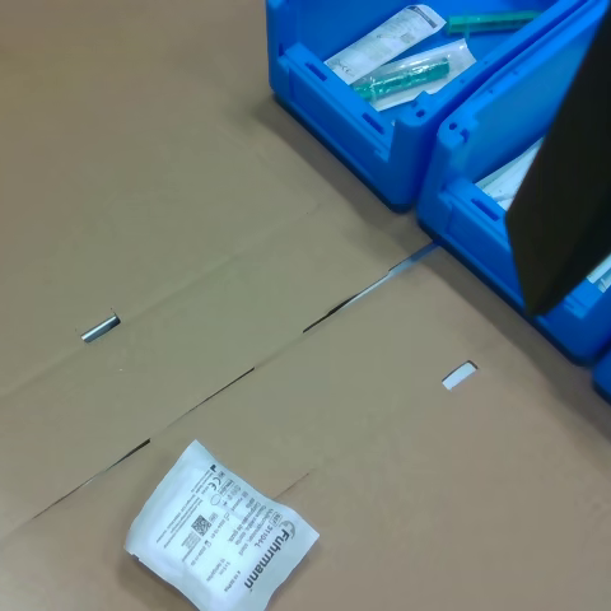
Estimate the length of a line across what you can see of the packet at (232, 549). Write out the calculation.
Actual size ≈ 8.2 cm
Edges: (155, 490), (280, 586)
Apparent size = √((280 - 155)² + (586 - 490)²) = 158 px
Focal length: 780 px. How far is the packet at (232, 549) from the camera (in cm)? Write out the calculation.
Distance from the camera = focal length × actual size / apparent size = 780 × 8.2 / 158 = 40.5 cm
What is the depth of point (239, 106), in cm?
62.0
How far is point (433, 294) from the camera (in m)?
0.535
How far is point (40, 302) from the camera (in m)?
0.516
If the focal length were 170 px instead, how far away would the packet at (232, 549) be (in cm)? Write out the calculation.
Distance from the camera = focal length × actual size / apparent size = 170 × 8.2 / 158 = 8.8 cm
